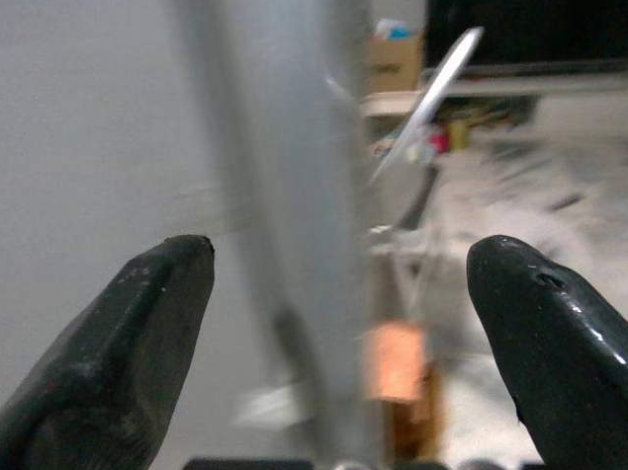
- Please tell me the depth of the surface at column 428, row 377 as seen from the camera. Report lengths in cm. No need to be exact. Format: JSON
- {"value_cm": 92}
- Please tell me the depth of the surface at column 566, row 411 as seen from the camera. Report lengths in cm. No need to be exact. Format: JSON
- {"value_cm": 7}
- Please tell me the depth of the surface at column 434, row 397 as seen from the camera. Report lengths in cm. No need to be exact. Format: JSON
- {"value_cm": 89}
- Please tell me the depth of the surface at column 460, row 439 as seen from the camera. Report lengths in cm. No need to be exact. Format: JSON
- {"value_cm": 86}
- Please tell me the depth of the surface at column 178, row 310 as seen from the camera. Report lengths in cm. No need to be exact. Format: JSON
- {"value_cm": 8}
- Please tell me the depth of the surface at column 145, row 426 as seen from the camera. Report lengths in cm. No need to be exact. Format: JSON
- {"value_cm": 7}
